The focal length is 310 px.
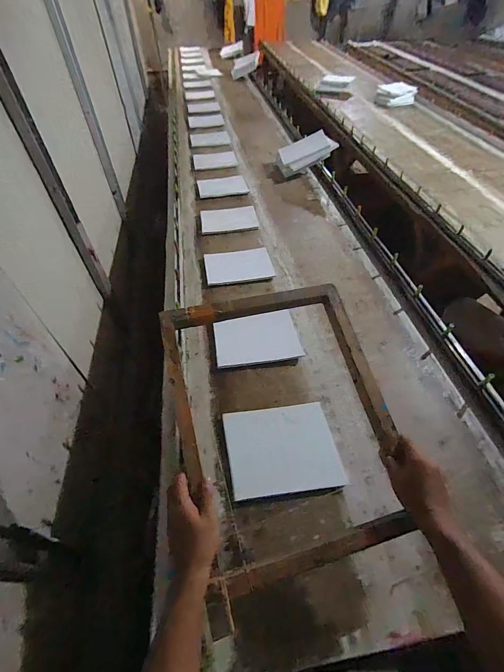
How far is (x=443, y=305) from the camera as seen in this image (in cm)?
165.1

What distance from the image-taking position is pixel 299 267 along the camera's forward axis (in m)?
1.265

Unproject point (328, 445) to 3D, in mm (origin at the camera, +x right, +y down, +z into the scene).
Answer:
(196, 278, 799)

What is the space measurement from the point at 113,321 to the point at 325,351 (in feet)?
3.381

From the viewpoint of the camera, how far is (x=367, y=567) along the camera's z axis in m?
0.625

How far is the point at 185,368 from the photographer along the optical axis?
962 millimetres

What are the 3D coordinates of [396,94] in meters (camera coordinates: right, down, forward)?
(1.026, -1.719, 2.225)

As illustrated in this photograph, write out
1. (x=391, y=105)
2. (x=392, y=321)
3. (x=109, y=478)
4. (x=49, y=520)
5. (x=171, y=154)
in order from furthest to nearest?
(x=391, y=105) > (x=171, y=154) > (x=109, y=478) > (x=392, y=321) > (x=49, y=520)

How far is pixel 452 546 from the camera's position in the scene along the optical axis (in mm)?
463

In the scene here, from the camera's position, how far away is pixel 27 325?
85.9cm

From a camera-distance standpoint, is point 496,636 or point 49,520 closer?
point 496,636

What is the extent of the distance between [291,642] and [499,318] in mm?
1472

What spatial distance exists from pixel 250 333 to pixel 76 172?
3.621 ft

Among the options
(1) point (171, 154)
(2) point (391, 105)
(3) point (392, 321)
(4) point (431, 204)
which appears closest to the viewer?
(3) point (392, 321)

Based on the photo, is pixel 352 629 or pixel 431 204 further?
pixel 431 204

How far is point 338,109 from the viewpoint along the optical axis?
2354mm

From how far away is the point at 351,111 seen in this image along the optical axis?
7.704ft

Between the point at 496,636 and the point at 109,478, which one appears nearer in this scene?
the point at 496,636

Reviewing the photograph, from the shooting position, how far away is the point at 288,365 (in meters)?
0.969

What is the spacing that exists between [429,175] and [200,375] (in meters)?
1.857

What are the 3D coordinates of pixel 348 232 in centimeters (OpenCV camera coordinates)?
(42.4, -45.5, 137.4)

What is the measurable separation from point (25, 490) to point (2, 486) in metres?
0.078

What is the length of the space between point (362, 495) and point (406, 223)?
144.5 cm
